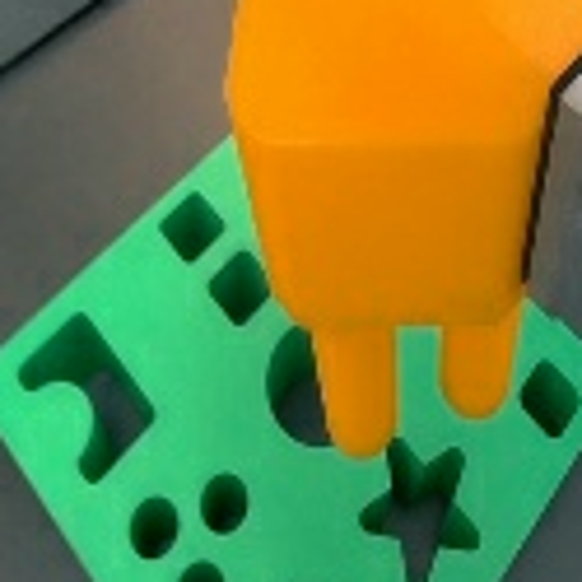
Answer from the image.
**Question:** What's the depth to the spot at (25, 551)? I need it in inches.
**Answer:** Estimated at 15.3 inches.

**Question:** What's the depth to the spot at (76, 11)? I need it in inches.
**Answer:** Estimated at 20.6 inches.

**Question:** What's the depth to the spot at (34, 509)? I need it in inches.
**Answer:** Estimated at 15.6 inches.

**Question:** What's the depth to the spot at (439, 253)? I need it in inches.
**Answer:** Estimated at 4.9 inches.

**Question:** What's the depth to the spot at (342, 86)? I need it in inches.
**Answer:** Estimated at 4.3 inches.

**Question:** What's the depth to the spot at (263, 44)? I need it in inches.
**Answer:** Estimated at 4.6 inches.

